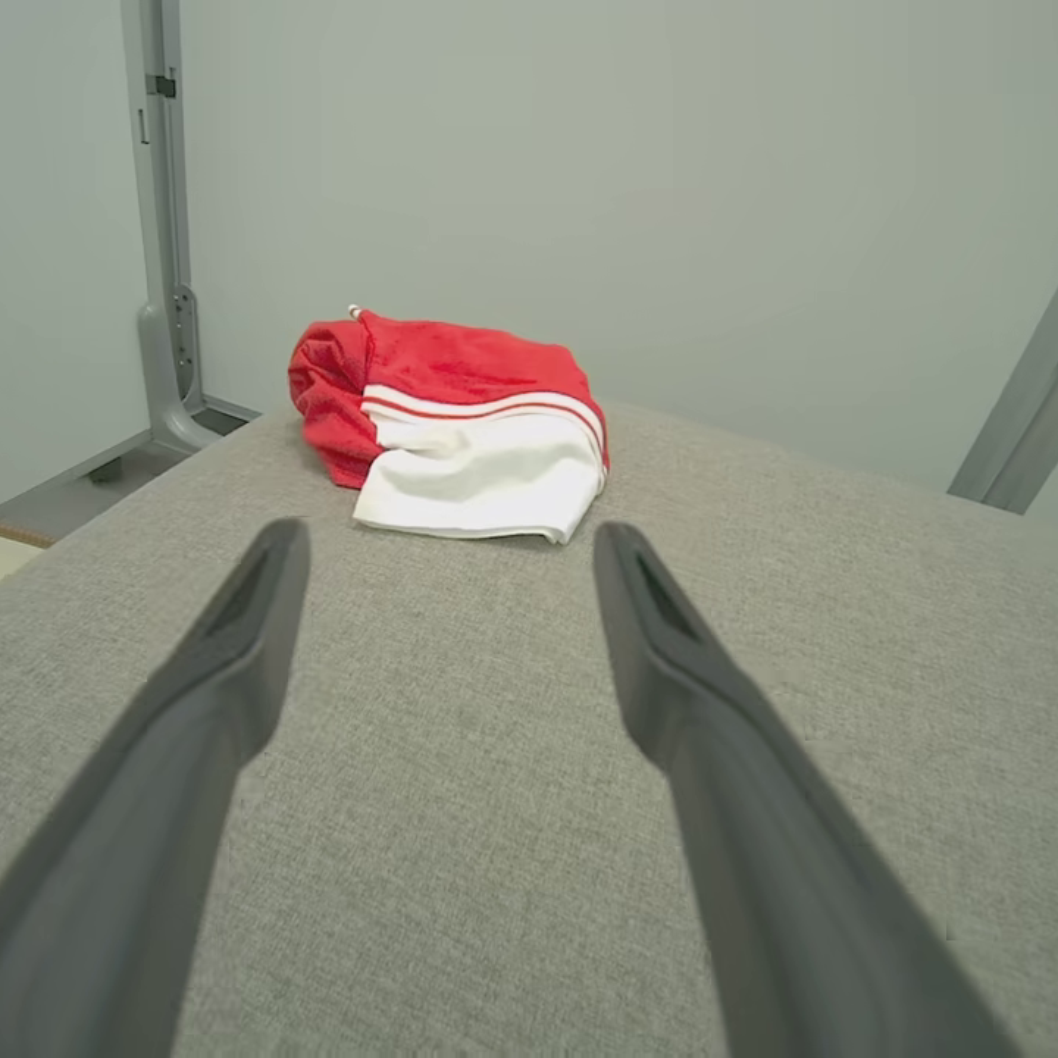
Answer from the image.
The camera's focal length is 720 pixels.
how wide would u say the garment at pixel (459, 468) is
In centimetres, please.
16.9
